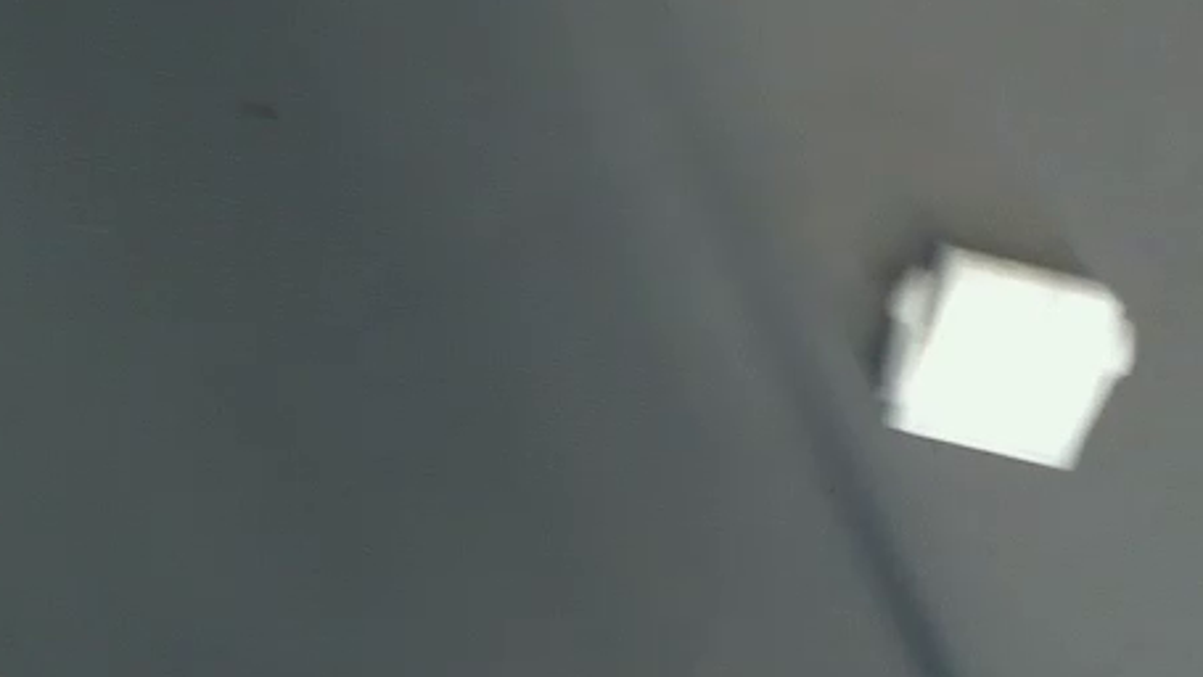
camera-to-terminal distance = 8.5 in
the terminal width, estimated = 1.4 in
